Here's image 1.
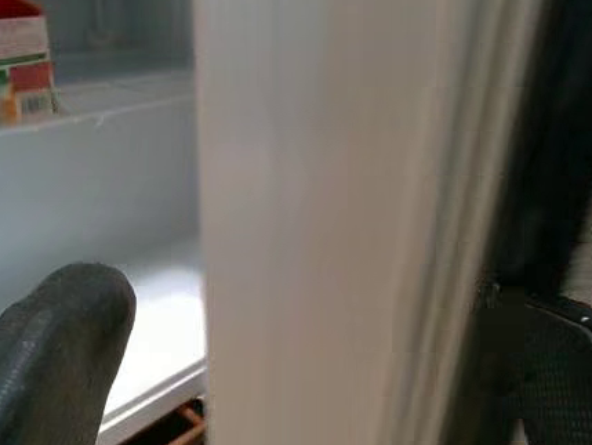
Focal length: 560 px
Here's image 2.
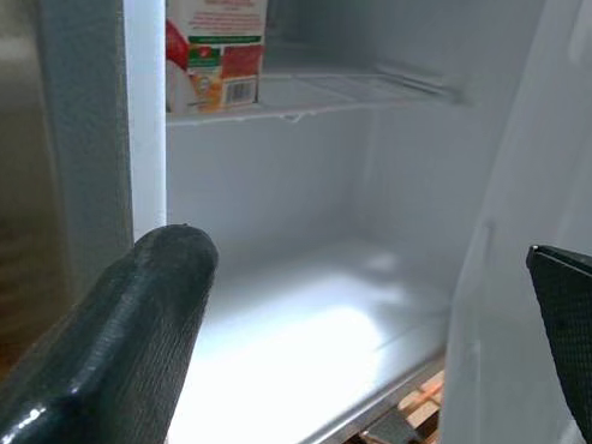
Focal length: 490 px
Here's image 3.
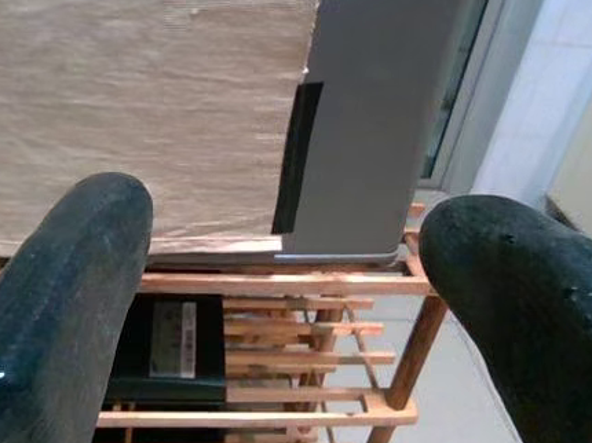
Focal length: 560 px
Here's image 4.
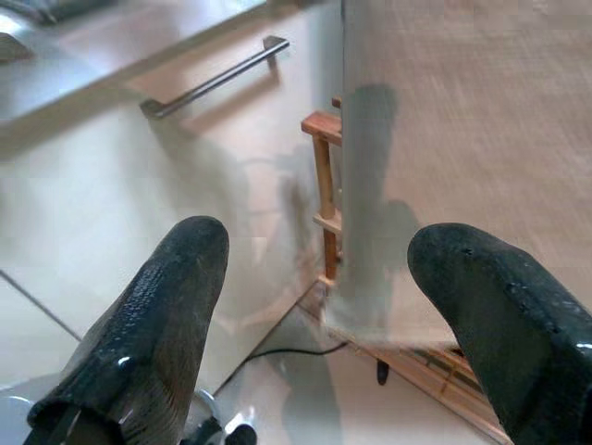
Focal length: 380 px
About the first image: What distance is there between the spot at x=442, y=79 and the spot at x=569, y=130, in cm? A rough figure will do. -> 2 centimetres
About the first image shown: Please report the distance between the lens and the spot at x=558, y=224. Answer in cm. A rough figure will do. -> 10 centimetres
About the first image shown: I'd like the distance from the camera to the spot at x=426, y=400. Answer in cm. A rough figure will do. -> 11 centimetres
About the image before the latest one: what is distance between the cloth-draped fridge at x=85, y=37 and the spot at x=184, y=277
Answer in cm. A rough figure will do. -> 19 centimetres
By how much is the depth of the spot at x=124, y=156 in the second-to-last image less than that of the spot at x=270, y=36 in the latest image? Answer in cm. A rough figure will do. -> 10 centimetres
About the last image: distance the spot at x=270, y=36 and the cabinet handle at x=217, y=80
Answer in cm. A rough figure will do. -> 10 centimetres
